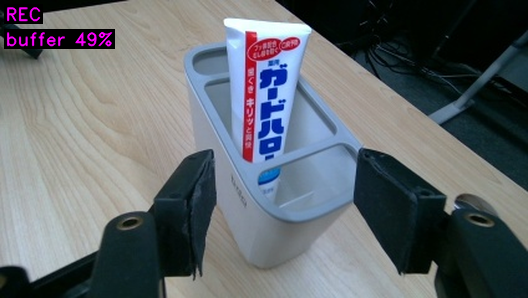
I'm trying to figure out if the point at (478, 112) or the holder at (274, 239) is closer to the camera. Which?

The point at (478, 112) and the holder at (274, 239) differ in depth, and the closer of them is the holder at (274, 239).

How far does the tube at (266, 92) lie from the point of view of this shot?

From the lens, the tube at (266, 92) is about 16.0 cm away.

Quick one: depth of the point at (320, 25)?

The point at (320, 25) has a depth from the camera of 165.2 cm.

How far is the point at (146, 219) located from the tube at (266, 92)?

In the real scene, the point at (146, 219) and the tube at (266, 92) are separated by 11.1 cm, point to point.

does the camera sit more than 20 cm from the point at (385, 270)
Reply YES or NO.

YES

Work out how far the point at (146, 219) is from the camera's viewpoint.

From the viewpoint of this photo, the point at (146, 219) is 6.5 cm away.

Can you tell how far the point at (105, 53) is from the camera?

The distance from the camera to the point at (105, 53) is 35.1 cm.

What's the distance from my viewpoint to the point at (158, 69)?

Measured from the camera, the point at (158, 69) is 34.9 cm away.

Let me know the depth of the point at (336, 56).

The depth of the point at (336, 56) is 42.9 cm.

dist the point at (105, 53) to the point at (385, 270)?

The vector from the point at (105, 53) to the point at (385, 270) has a length of 40.6 cm.

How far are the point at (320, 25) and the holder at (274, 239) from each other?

The straight-line distance between the point at (320, 25) and the holder at (274, 239) is 173.4 cm.

